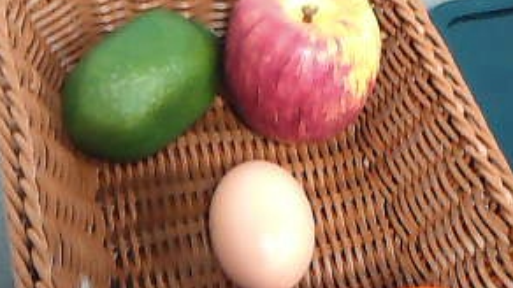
**Looking at the green avocado, how wide is it? Reply in plain English.**
The estimated width of the green avocado is 2.0 in.

**Can u tell how long the green avocado is
Reply in plain English.**
The true length of the green avocado, not its pixel size, is 3.1 in.

**What's the camera's distance to the pale egg? Reply in plain English.**
The pale egg sits 12.6 in from the camera.

